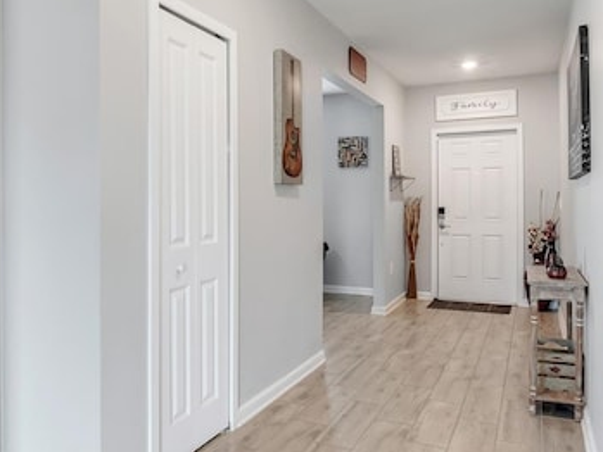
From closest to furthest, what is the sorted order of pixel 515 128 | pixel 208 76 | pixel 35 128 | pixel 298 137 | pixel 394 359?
pixel 35 128, pixel 208 76, pixel 298 137, pixel 394 359, pixel 515 128

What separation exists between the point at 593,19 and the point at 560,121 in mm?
3441

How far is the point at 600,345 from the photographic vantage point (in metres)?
2.39

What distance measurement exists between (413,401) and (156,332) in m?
1.75

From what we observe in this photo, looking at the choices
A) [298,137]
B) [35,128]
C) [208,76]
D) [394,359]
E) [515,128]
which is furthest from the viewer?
[515,128]

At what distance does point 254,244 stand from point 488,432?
1.59 m

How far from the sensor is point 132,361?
215 cm

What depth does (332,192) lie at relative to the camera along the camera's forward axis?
23.8 feet

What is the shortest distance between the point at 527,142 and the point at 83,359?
552 cm

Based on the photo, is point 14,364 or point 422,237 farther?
point 422,237

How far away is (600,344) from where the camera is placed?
239cm

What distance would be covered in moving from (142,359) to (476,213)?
5.09m

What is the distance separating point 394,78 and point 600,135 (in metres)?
3.97

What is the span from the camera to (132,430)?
7.03 feet

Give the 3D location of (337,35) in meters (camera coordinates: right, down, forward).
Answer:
(0.29, -1.57, 4.35)

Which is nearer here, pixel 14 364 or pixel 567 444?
pixel 14 364

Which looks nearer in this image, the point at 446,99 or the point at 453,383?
the point at 453,383

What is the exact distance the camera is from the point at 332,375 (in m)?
3.78

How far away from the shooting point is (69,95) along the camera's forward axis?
202cm

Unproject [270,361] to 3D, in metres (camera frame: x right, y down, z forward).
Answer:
(-0.20, 0.83, 3.28)

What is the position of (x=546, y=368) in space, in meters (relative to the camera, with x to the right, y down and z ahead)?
(1.42, 0.83, 3.21)

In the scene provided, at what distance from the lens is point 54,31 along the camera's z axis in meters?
2.05

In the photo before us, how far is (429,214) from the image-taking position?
6.62 meters
